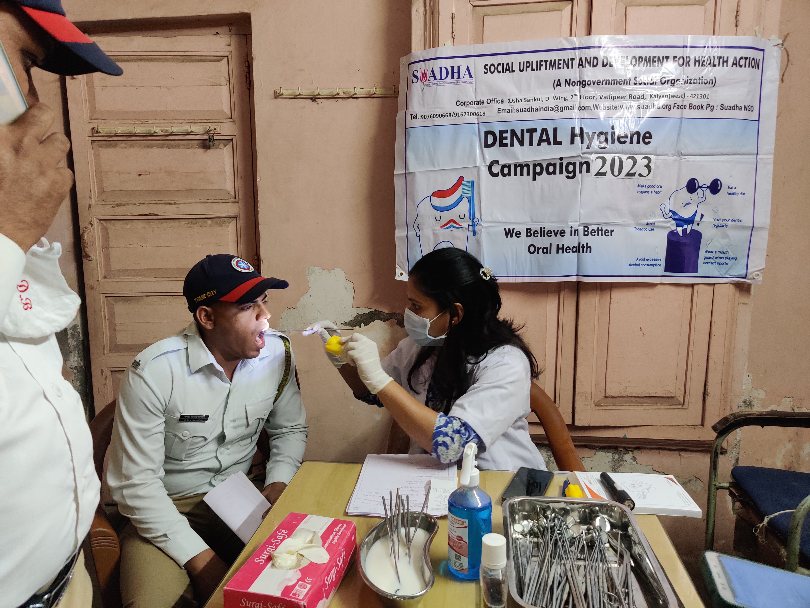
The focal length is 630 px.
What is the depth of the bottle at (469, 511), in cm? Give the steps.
Endpoints: (470, 442), (469, 580)
Physical span ≈ 22.3 cm
Apparent span = √((470 - 469)² + (580 - 442)²) = 138 px
Depth = focal length · physical span / apparent span = 630 · 22.3 / 138 = 101.8 cm
